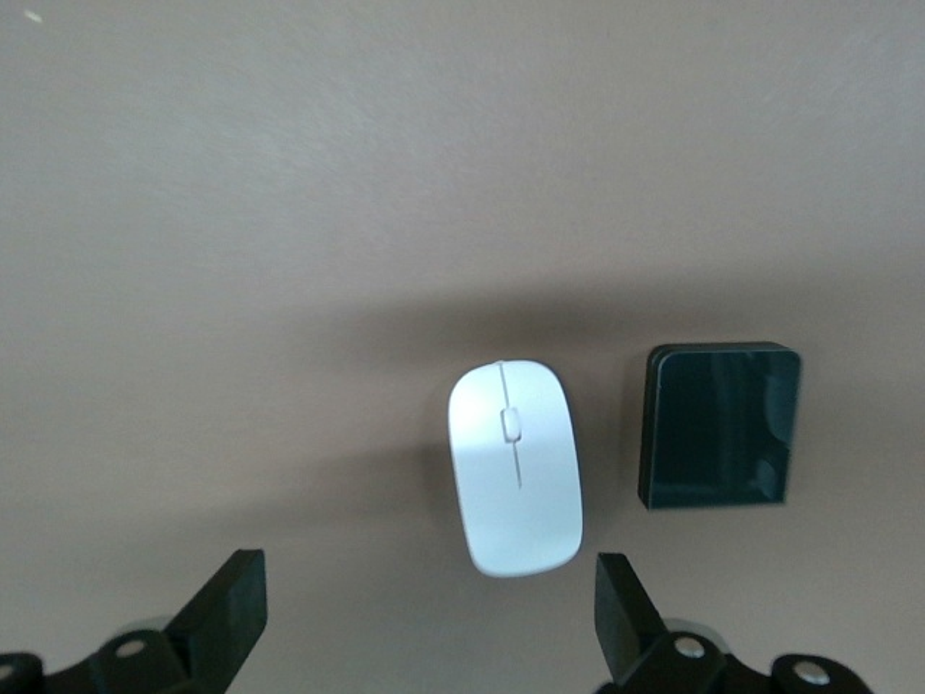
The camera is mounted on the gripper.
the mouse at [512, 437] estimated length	10.9 cm
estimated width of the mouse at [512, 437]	5.8 cm
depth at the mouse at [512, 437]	26.1 cm
